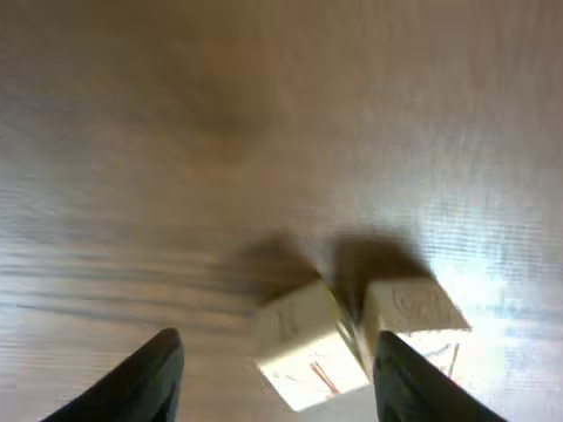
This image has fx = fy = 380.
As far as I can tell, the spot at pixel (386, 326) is 131 mm from the camera.
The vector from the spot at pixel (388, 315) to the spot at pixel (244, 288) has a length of 55 mm.
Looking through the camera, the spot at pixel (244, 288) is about 151 mm away.
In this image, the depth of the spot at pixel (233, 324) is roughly 158 mm.
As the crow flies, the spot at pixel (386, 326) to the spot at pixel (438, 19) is 100 mm.
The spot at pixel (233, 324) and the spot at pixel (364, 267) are 58 mm apart.
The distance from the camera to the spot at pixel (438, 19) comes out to 115 mm.
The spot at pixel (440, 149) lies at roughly 132 mm from the camera.
